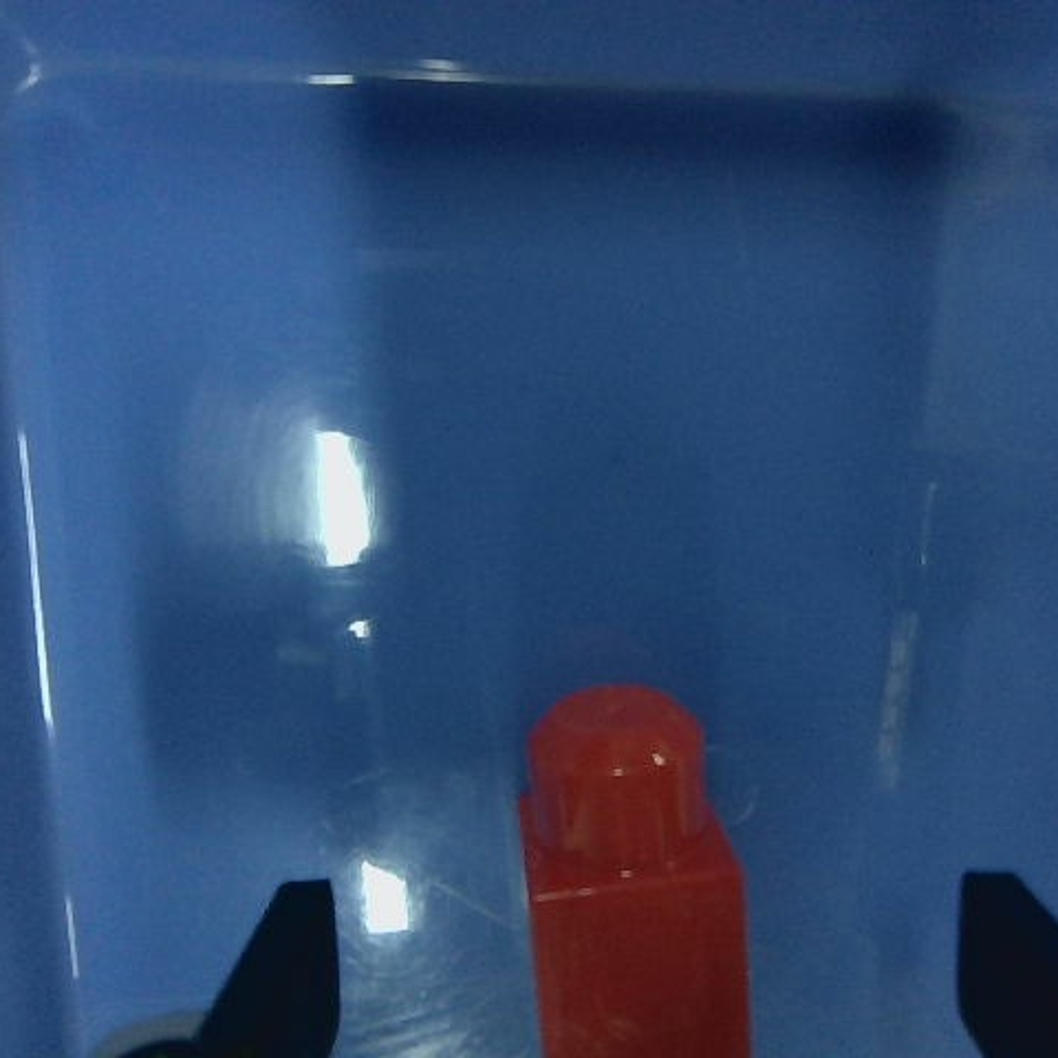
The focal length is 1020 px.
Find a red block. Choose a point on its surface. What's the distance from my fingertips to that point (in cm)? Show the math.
Where the fingertips would meet: at (640, 899), depth ≈ 16.0 cm
Red block: at (624, 884), depth ≈ 14.1 cm
Forward = object depth - fingertip depth = 14.1 - 16.0 = -1.9 cm
Right of the fingertips ≈ -0.4 cm
Down from the fingertips ≈ -0.9 cm
Total distance = √(forward² + right² + down²) = √((-1.9)² + (-0.4)² + (-0.9)²) = 2.1 cm
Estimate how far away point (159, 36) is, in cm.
13.2
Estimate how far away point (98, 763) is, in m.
0.154
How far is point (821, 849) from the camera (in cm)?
17.6
